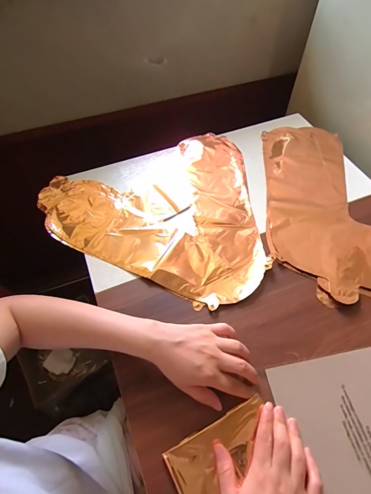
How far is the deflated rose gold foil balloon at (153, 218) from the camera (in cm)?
53.3
